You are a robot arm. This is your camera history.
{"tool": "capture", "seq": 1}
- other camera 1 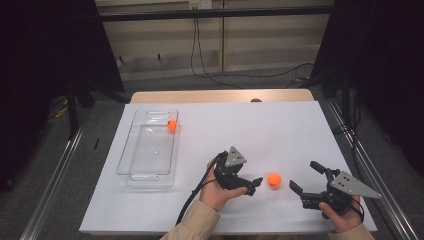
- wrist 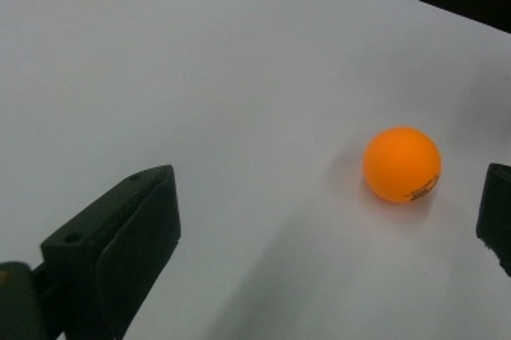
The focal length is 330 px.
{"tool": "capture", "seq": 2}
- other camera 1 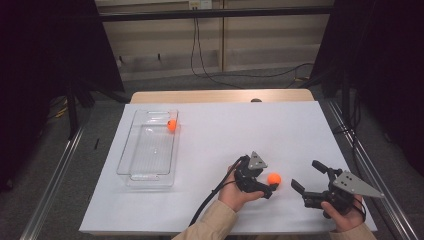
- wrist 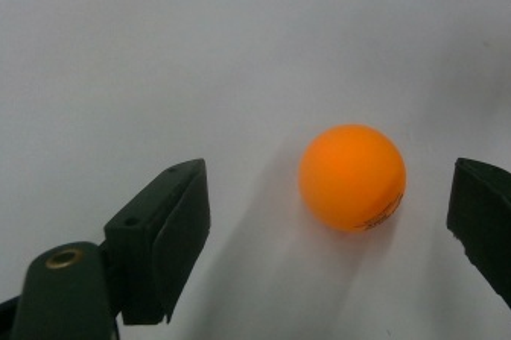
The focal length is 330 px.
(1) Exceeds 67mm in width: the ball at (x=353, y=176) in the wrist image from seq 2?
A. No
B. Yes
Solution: A
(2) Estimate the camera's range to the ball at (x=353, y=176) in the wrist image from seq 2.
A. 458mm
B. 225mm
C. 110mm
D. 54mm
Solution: C
